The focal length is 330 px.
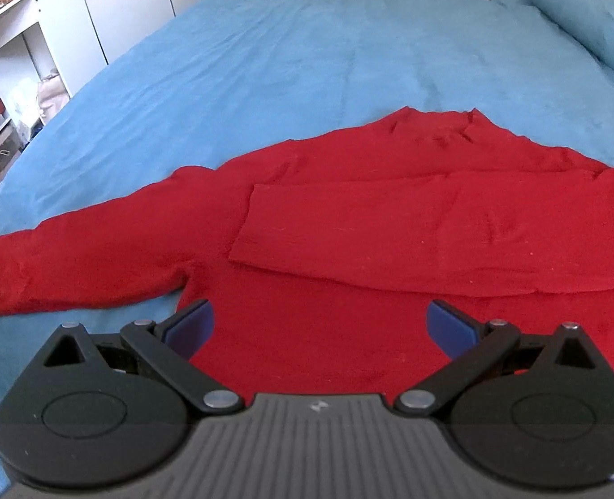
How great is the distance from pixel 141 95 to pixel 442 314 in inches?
23.80

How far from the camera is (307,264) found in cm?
24.9

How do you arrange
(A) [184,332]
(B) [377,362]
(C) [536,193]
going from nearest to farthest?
1. (A) [184,332]
2. (B) [377,362]
3. (C) [536,193]

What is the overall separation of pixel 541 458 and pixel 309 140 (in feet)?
1.10

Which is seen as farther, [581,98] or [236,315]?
[581,98]

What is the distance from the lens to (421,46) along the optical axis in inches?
20.44

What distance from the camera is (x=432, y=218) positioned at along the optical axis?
266mm

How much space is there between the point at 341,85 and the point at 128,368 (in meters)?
0.46

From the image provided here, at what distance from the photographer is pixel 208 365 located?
0.21 m

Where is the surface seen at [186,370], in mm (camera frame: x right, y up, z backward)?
(-28, -28, -70)

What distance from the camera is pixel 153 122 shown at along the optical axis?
447 millimetres

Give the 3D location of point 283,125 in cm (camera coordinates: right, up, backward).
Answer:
(-3.0, 15.2, -39.0)

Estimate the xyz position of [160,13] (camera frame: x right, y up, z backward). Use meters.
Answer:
(-0.550, 0.851, -0.908)

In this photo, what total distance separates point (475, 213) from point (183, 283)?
0.25m

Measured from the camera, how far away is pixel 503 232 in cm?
24.4

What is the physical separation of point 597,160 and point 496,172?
0.16 m

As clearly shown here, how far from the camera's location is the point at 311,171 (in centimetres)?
30.8

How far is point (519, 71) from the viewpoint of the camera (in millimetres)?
448

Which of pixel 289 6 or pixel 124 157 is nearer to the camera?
pixel 124 157

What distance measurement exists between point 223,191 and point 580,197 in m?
0.35

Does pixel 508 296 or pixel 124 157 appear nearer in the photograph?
pixel 508 296

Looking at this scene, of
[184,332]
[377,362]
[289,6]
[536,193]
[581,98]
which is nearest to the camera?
[184,332]

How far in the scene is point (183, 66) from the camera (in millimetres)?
557
